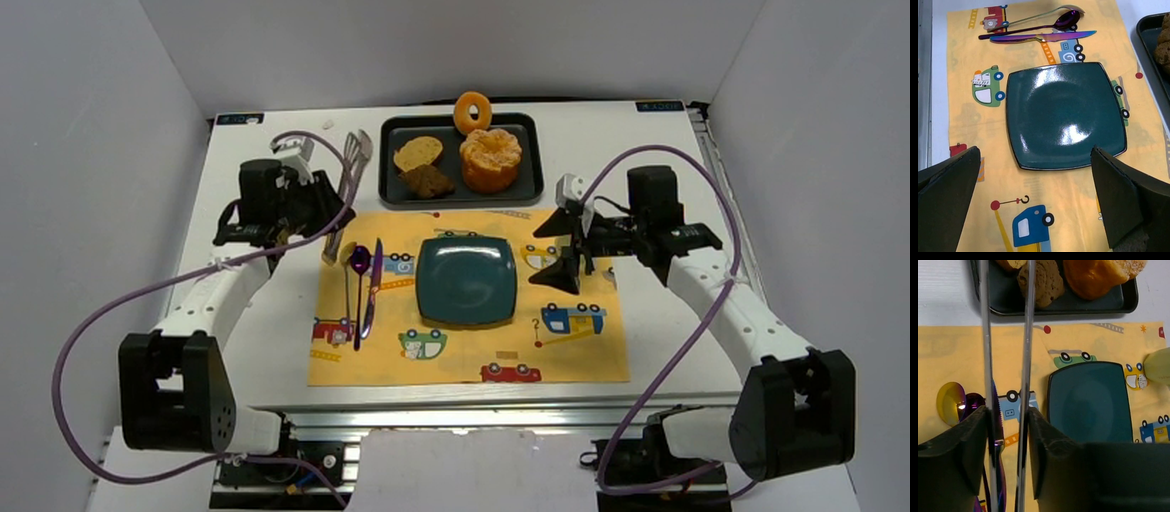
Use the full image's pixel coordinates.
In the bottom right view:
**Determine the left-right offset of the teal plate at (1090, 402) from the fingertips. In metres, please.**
right 0.134 metres

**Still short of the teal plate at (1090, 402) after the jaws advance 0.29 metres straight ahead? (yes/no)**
no

